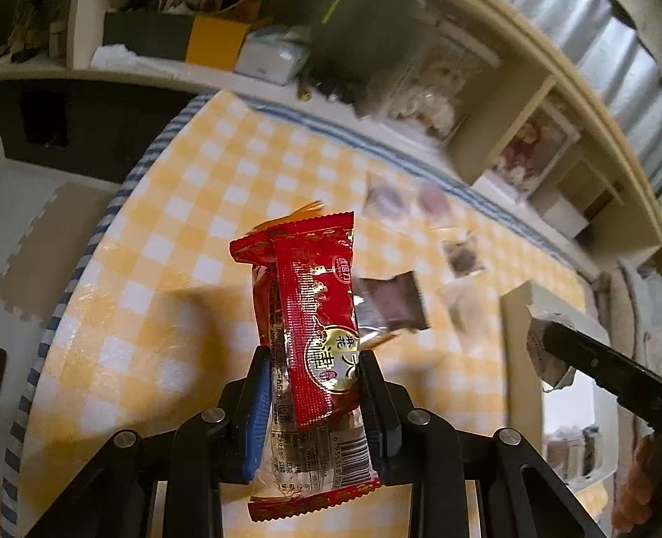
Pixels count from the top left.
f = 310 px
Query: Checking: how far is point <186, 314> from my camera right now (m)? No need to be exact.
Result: 0.19 m
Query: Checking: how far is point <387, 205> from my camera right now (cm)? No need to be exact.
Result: 35 cm
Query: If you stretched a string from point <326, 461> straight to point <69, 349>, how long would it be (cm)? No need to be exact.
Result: 17 cm
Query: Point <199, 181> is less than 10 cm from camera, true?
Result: No
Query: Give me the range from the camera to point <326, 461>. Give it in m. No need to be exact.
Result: 0.09 m
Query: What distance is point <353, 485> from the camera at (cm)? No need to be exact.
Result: 9 cm
